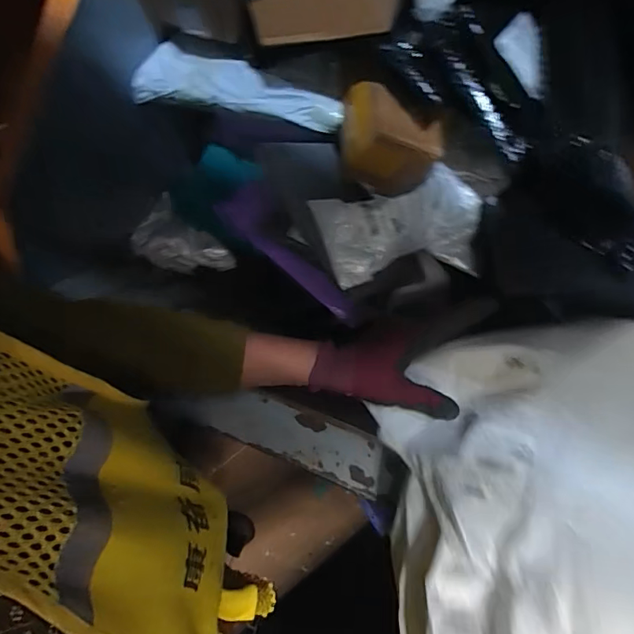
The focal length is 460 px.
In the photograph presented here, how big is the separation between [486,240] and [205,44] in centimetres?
46.0

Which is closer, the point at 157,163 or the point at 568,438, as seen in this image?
the point at 568,438

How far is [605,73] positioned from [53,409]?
28.25 inches

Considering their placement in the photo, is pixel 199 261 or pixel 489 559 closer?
pixel 489 559

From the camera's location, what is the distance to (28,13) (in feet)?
3.572

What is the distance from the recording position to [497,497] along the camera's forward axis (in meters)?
0.379

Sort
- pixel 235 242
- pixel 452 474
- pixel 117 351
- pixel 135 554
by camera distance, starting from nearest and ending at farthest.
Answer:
pixel 135 554 < pixel 452 474 < pixel 117 351 < pixel 235 242

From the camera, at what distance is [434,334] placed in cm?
42.1

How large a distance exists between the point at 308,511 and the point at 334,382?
952 millimetres

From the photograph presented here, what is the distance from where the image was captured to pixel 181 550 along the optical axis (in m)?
0.302

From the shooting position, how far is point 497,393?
0.400 meters

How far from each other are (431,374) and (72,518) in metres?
0.306

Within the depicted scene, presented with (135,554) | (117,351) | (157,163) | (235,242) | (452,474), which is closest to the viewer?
(135,554)

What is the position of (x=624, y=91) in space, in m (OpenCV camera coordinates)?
(0.397, -0.291, 0.599)

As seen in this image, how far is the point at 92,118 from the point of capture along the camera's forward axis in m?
0.738

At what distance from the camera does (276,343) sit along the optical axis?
1.493 feet

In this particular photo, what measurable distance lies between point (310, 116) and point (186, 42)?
20.5 centimetres

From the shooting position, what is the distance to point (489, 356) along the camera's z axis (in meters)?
0.410

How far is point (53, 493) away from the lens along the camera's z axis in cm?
24.2

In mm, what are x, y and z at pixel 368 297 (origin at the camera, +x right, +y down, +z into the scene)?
(61, -23, 554)

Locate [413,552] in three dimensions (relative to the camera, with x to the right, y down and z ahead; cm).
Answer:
(8.9, 21.5, 42.5)

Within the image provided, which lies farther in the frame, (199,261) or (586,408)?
(199,261)

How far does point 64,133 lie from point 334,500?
105.7cm
